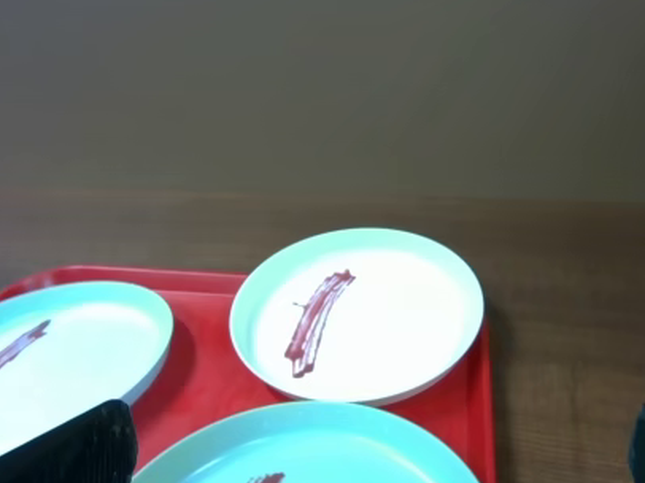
Prompt: How far would my fingertips travel in a straight line to get to the blue plate at [297, 463]? Measure in cm.
Response: 21.0 cm

Prompt: Give the distance from the end effector fingertips to the red tray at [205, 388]. Measure in cm.
Response: 28.4 cm

